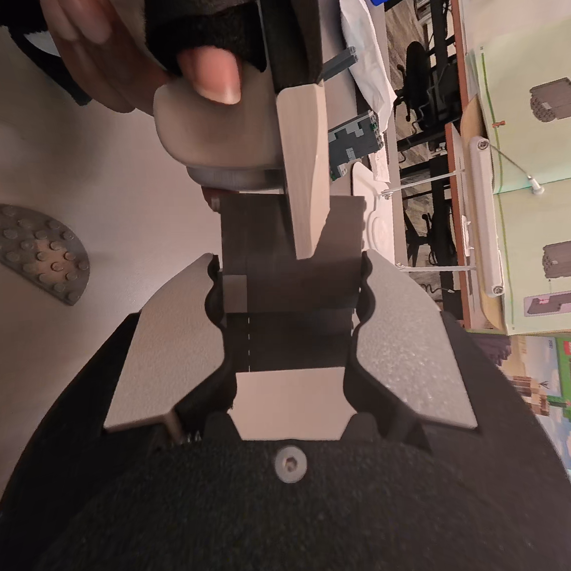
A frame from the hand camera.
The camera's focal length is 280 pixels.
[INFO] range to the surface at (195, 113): 8.8 centimetres
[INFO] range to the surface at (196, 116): 8.8 centimetres
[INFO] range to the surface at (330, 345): 12.6 centimetres
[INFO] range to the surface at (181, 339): 8.0 centimetres
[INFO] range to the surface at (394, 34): 290.4 centimetres
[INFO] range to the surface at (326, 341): 12.5 centimetres
